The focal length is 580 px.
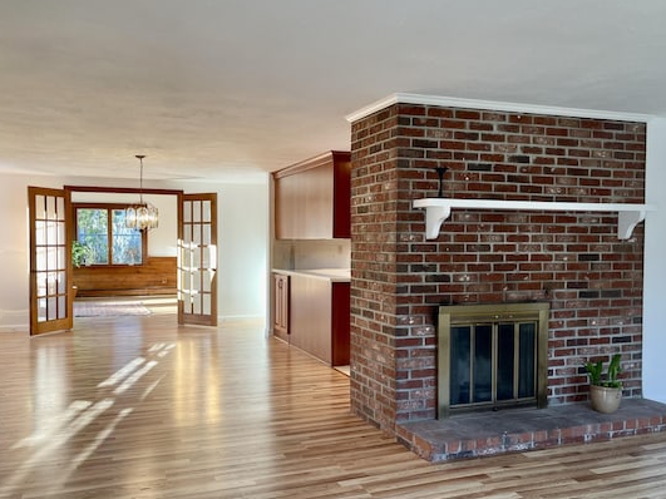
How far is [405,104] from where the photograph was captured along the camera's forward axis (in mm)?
3814

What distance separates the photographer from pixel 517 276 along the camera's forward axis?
4.16 metres

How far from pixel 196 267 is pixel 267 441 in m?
5.52

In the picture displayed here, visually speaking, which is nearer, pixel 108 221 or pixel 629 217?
pixel 629 217

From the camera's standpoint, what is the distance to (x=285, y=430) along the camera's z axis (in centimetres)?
396

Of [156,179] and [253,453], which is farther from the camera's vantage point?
[156,179]

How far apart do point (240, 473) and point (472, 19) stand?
102 inches

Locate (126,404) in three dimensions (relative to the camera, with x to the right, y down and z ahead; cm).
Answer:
(-164, 123, 456)

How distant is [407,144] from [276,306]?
4382 millimetres

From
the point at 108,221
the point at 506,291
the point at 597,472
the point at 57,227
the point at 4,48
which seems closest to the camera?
the point at 4,48

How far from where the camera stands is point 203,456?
3.46 metres

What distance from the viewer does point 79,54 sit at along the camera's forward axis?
9.50ft

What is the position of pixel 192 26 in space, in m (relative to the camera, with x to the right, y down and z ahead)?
(-0.61, -0.97, 2.53)

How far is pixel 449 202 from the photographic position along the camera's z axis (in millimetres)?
3653

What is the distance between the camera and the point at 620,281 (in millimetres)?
4466

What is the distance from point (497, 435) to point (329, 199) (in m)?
3.28

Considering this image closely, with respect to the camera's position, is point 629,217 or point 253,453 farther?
point 629,217

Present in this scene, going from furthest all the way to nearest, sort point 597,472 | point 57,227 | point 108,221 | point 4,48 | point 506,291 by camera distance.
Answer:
1. point 108,221
2. point 57,227
3. point 506,291
4. point 597,472
5. point 4,48

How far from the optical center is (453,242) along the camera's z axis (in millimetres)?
3976

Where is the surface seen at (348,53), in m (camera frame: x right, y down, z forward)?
(0.07, -0.97, 2.90)

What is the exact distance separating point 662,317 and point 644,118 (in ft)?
5.09

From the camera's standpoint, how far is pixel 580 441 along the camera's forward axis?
12.5 ft

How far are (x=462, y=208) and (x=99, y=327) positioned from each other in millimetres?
6422
